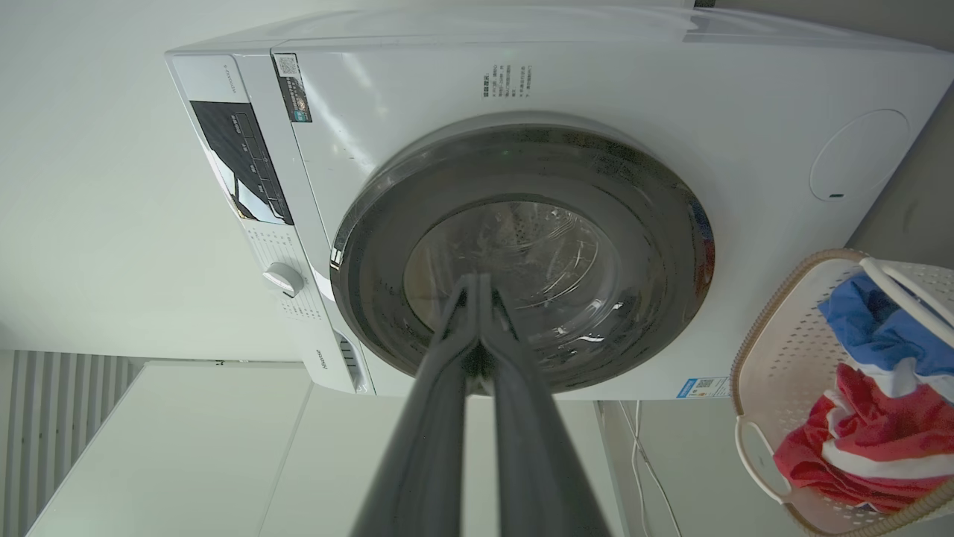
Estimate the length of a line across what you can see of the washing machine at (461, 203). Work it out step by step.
Actual size: about 79.3 cm
Opposite edges: (229, 203), (872, 203)
Size in the image = 872 - 229 = 643 px
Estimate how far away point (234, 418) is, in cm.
139.6
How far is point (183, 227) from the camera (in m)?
1.219
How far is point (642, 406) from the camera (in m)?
1.203
